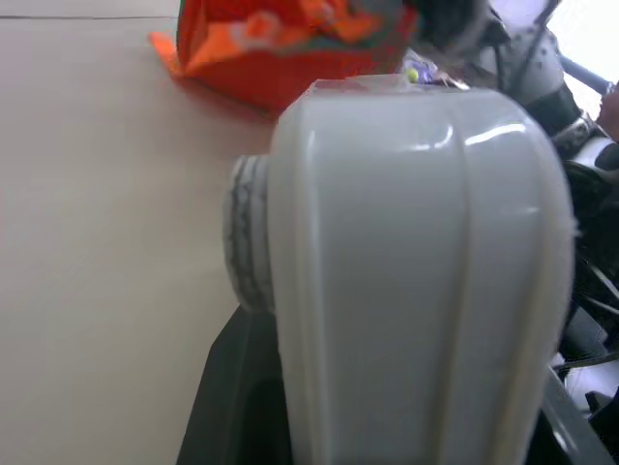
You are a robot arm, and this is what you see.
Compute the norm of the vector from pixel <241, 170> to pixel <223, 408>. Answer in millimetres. They're about 36 mm apart.
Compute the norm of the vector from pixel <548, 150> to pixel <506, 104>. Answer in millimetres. They're about 10 mm apart.
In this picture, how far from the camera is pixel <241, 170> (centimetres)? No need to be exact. That's 6 cm.
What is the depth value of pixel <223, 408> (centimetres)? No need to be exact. The camera is 6 cm from pixel <223, 408>.
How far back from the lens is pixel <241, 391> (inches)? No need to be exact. Around 2 in.
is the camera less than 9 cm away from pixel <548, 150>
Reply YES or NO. YES
